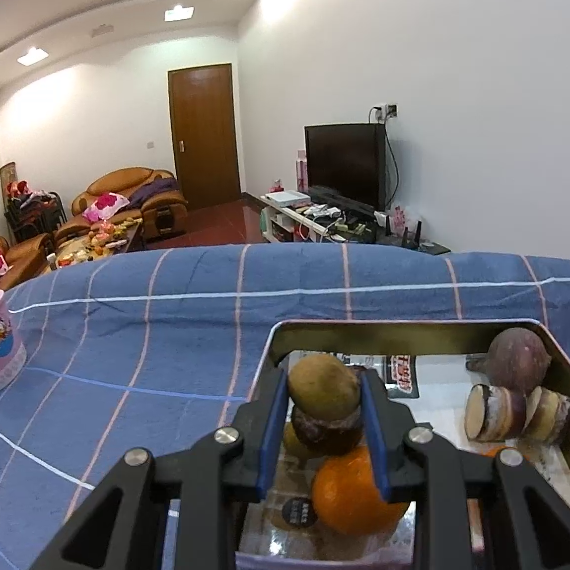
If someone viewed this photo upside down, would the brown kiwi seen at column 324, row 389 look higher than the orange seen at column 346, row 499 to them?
No
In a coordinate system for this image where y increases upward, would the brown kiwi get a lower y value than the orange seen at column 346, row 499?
No
